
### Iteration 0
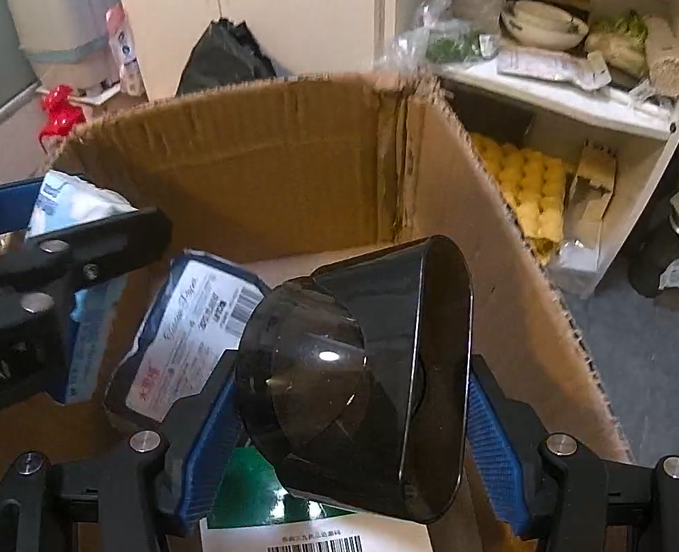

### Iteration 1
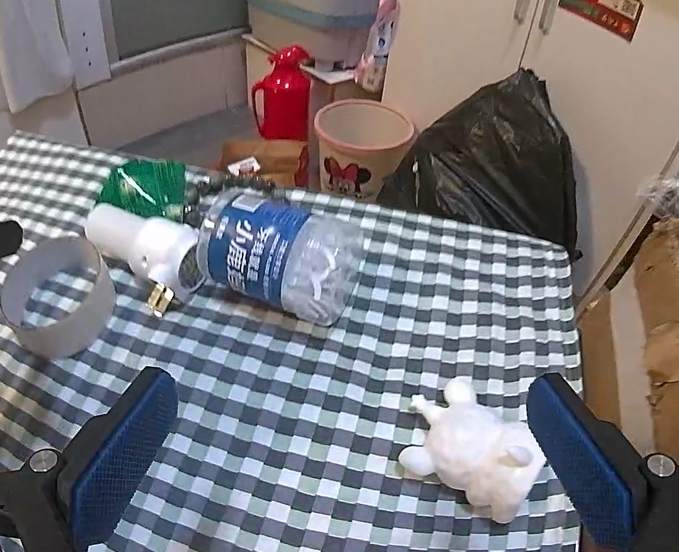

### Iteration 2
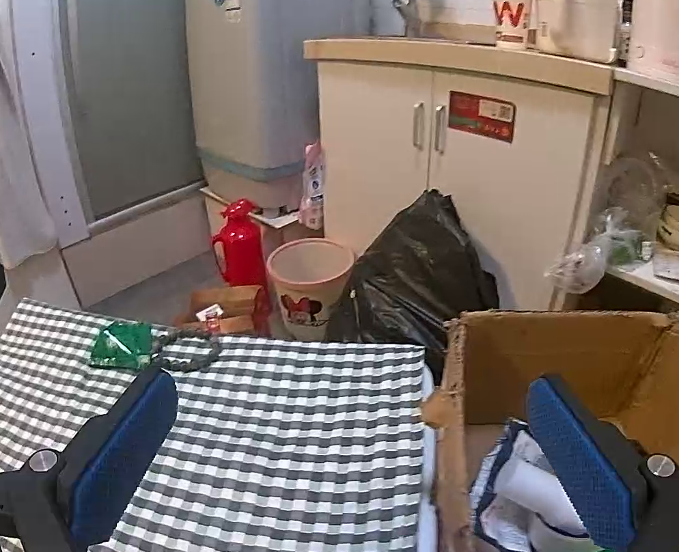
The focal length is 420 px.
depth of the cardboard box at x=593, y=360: 33.5 cm.
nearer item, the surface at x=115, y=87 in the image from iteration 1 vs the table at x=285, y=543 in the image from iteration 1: The table at x=285, y=543 in the image from iteration 1.
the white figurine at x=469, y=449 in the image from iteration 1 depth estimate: 17.5 cm.
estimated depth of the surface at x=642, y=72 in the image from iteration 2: 53.3 cm.
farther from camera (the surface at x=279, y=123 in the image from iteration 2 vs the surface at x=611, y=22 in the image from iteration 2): The surface at x=279, y=123 in the image from iteration 2.
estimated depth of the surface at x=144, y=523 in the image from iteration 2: 27.3 cm.
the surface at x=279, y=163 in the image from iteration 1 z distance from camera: 79.6 cm.
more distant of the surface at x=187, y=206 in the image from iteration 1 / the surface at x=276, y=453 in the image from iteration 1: The surface at x=187, y=206 in the image from iteration 1.
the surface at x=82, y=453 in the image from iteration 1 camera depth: 6.9 cm.
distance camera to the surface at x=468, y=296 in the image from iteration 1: 27.3 cm.
